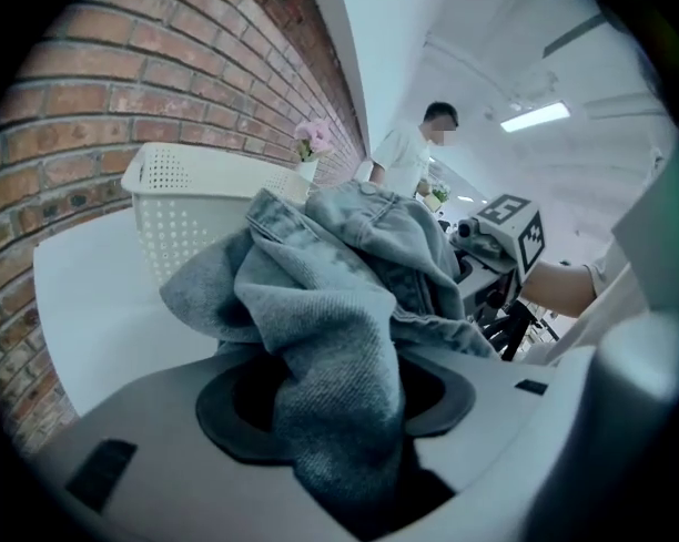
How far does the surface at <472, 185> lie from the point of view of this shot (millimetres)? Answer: The camera is 2909 millimetres from the surface at <472, 185>.
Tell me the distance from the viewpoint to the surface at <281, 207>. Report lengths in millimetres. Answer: Its depth is about 102 millimetres.
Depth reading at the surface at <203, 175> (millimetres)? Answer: 249 millimetres, roughly.
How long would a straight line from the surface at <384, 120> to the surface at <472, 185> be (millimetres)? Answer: ~2819 millimetres
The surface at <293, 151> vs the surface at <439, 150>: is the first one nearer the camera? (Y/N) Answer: Y
